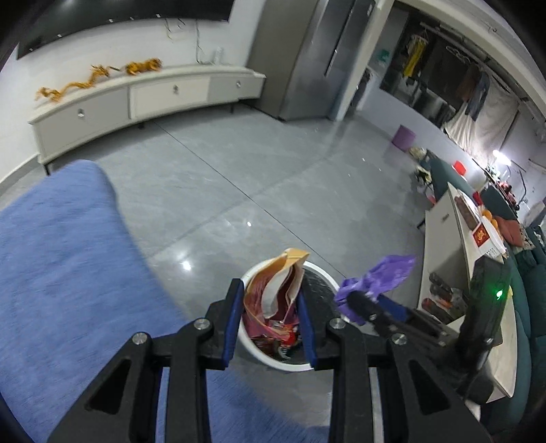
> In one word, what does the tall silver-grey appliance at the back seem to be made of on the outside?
Metal
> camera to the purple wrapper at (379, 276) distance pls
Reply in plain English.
197 mm from the camera.
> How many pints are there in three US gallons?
There are 24 US pints in three US gallons.
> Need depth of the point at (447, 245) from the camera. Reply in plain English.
It's 709 mm away.
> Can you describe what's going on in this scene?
Black robot grippers are holding crumpled pieces of material in a living area, with a round white-rimmed bin on the floor below. A blue surface fills the left side, and a cluttered table stands on the right. A low white cabinet runs along the back wall.
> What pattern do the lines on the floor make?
A grid of large tiles
